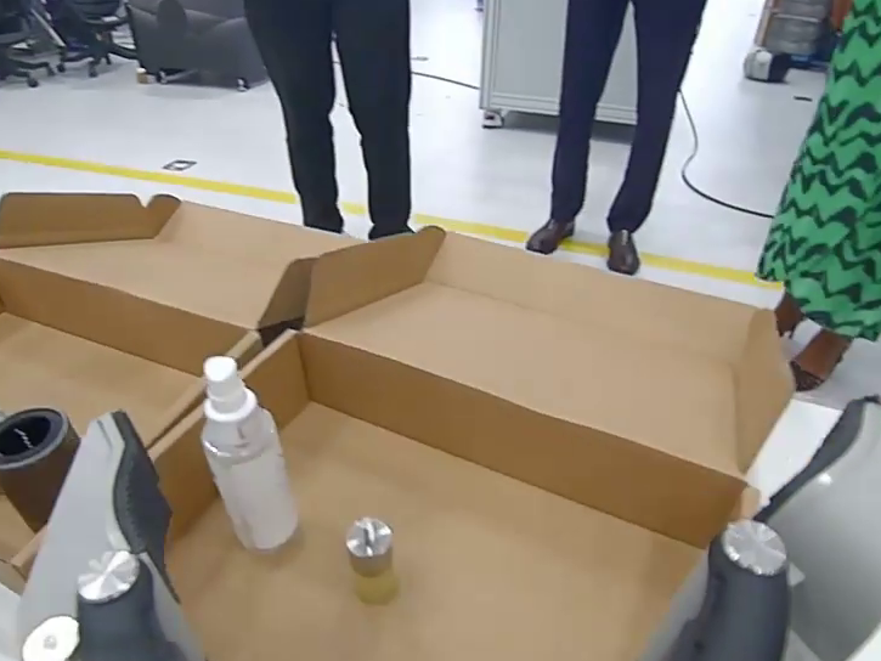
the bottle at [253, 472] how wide 3.8 centimeters
